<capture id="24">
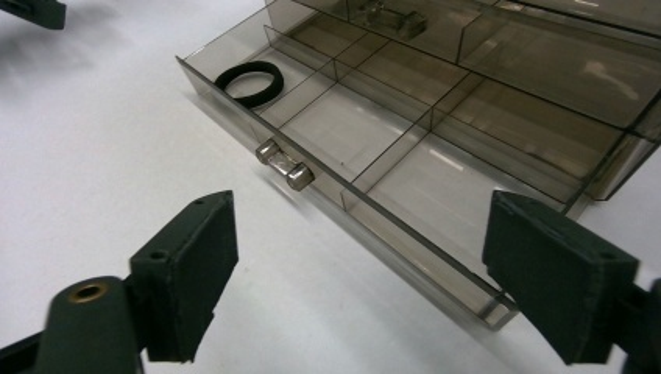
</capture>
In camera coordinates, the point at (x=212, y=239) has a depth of 79 mm.
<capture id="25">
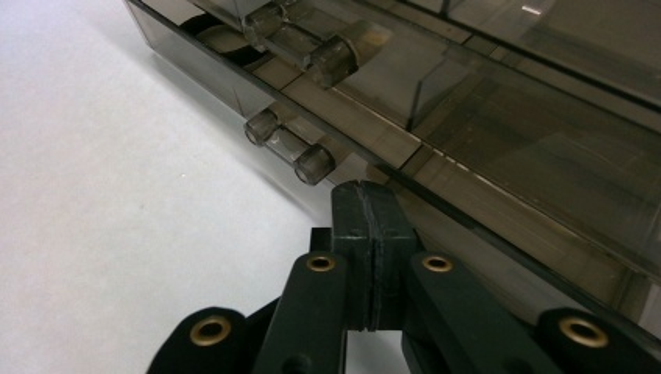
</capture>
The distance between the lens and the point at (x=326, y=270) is 65 mm.
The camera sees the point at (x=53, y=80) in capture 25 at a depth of 168 mm.
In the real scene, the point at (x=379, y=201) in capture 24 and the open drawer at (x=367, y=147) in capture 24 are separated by 36 mm, point to point.
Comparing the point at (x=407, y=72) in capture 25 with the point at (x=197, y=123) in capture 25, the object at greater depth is the point at (x=197, y=123) in capture 25.
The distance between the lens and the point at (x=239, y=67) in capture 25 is 112 mm.
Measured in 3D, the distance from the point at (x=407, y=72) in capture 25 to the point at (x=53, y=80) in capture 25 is 181 mm.
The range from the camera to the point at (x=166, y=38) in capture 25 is 147 mm.
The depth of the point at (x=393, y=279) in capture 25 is 73 mm.
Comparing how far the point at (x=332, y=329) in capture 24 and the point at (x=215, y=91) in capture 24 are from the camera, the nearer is the point at (x=332, y=329) in capture 24.
